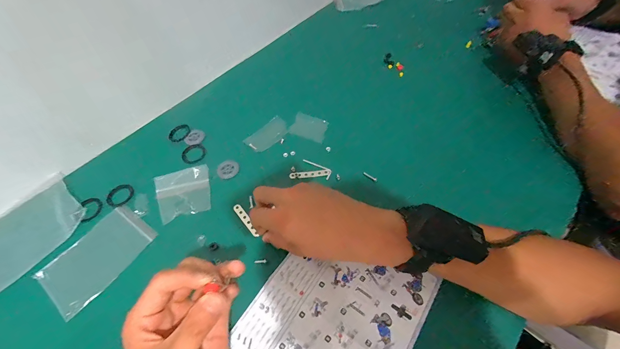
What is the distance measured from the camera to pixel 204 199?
0.397 m

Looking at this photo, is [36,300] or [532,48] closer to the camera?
[36,300]

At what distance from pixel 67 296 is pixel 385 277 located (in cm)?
38.0

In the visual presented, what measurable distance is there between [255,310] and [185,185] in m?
0.207

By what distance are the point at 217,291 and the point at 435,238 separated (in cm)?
19.8

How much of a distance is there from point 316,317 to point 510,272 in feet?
0.676

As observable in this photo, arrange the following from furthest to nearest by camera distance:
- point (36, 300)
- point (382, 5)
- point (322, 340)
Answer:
point (382, 5) → point (36, 300) → point (322, 340)

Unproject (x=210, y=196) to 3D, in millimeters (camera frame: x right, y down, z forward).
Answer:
(-142, 32, 399)

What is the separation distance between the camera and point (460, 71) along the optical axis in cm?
58.8

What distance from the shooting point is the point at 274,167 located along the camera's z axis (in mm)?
427

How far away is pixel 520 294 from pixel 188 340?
314 mm

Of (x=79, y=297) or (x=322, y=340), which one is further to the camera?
(x=79, y=297)

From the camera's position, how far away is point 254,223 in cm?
34.6

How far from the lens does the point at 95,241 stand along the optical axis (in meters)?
0.375

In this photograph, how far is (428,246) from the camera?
0.268 metres

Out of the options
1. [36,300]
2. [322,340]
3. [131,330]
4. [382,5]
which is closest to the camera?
[131,330]

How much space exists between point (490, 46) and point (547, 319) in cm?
46.8

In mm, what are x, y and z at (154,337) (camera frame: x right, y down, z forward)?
(-115, 121, 207)

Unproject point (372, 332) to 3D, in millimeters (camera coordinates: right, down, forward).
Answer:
(67, 170, 299)

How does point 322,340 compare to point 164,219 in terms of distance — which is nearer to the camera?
point 322,340

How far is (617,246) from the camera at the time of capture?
0.401 m

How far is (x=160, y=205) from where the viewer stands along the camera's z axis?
1.289 feet

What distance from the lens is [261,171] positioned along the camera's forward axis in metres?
0.425
